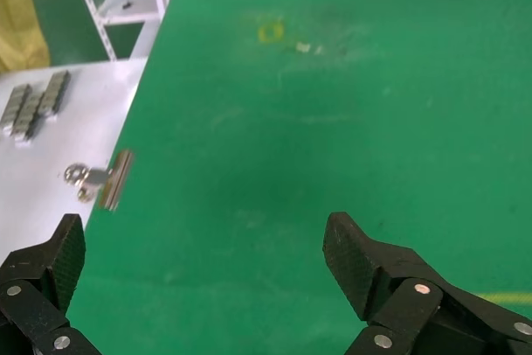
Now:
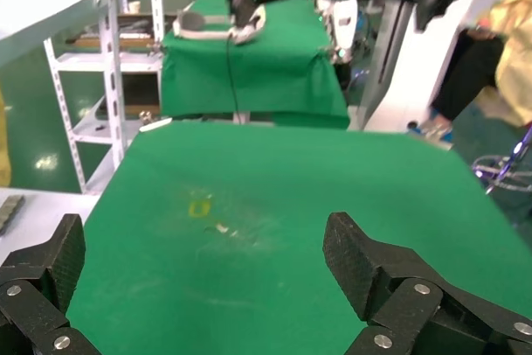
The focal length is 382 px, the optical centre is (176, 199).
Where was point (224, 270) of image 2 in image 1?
[314, 87]
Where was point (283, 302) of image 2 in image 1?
[393, 108]
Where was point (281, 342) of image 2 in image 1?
[399, 146]
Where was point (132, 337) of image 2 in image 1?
[225, 167]
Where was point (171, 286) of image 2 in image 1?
[257, 113]
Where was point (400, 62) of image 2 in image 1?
out of view
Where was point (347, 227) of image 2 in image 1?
on the gripper
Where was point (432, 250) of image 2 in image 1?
out of view
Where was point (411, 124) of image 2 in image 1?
out of view
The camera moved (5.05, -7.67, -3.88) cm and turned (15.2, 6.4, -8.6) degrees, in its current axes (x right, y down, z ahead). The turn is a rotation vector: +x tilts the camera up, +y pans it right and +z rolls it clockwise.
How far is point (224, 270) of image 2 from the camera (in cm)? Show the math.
Match in image 1: (314, 87)
Lens distortion: small
With the camera's turn undone = (314, 87) rotated by (-15.2, -6.4, 8.6) degrees = (270, 210)
Disparity in y = 210 − 270 = -60 px
Pixels from centre = 210 − 199 = 11 px
Depth = (focal length × move down − pixels from centre × move ahead) / disparity = (382 × (-7.67) − 11 × (-3.88)) / (-60) = (-2929.94 − (-42.68)) / (-60) = -2887.26 / (-60) = 48.1 cm
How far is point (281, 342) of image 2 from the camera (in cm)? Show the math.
Match in image 1: (399, 146)
Lens distortion: small
With the camera's turn undone = (399, 146) rotated by (-15.2, -6.4, 8.6) degrees = (344, 277)
Disparity in y = 277 − 342 = -65 px
Pixels from centre = 277 − 199 = 78 px
Depth = (focal length × move down − pixels from centre × move ahead) / disparity = (382 × (-7.67) − 78 × (-3.88)) / (-65) = (-2929.94 − (-302.64)) / (-65) = -2627.3 / (-65) = 40.4 cm
